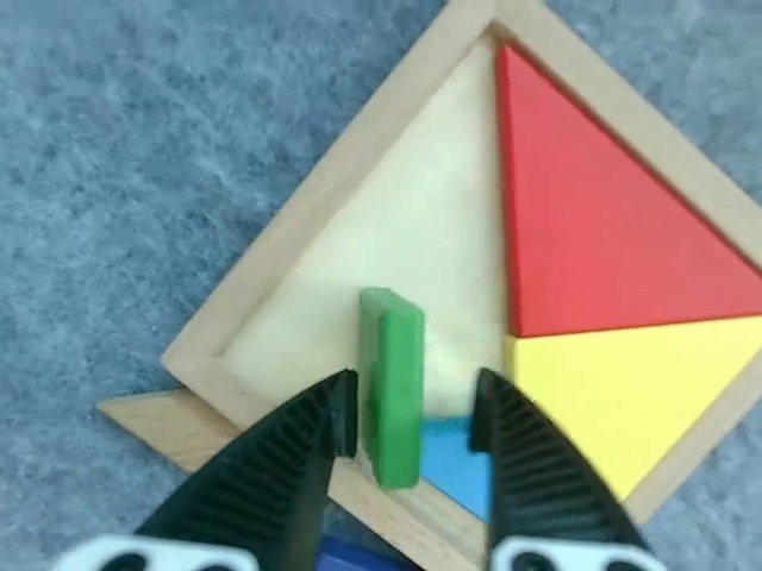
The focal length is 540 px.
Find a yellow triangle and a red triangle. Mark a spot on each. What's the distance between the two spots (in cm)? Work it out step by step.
Yellow triangle: at (625, 391), depth ≈ 13.4 cm
Red triangle: at (607, 252), depth ≈ 13.0 cm
Difference in the image plane ≈ 3.5 cm
Depth difference = 13.4 - 13.0 = 0.4 cm
Total distance = √(difference in the image plane² + depth difference²) = √(3.5² + 0.4²) = 3.5 cm
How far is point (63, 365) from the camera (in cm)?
14.6
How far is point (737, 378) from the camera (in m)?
0.13
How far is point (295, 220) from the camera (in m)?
0.13
